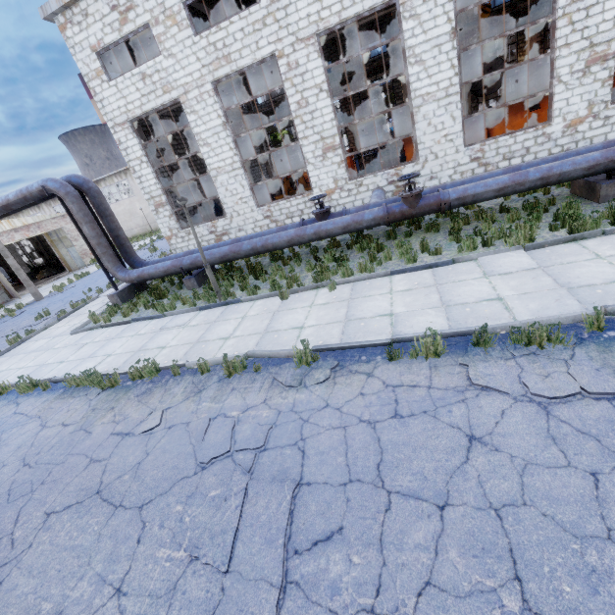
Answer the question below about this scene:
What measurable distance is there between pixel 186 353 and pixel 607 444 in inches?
298

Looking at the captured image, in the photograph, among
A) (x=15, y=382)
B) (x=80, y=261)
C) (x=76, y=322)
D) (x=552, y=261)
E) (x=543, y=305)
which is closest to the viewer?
(x=543, y=305)

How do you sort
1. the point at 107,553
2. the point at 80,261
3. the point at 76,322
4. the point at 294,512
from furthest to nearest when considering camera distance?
the point at 80,261 → the point at 76,322 → the point at 107,553 → the point at 294,512

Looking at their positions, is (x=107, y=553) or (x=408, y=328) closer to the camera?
(x=107, y=553)

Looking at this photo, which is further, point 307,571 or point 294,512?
point 294,512

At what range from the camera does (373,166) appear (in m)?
16.8

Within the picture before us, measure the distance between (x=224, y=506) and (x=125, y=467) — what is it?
2170 millimetres

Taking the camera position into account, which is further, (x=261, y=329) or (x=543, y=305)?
(x=261, y=329)

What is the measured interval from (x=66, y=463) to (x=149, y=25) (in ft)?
50.9

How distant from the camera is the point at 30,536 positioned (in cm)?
427

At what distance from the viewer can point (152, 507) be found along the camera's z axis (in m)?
4.09

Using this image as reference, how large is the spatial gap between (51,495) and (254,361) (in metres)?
3.75

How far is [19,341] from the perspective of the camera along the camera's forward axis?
1298cm

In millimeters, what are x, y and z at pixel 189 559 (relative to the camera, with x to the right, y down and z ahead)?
(-1268, 2720, 3365)

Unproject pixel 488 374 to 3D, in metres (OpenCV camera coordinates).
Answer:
(2.51, 0.92, 4.31)

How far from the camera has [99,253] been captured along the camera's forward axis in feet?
41.5

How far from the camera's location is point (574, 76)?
10415 mm

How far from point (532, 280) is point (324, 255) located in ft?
19.2

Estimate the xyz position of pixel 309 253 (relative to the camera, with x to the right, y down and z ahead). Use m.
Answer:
(0.08, -2.08, 12.21)

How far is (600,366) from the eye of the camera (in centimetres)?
395

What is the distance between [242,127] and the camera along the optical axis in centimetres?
2734

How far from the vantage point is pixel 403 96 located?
84.7 feet

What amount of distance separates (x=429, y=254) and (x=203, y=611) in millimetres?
8276
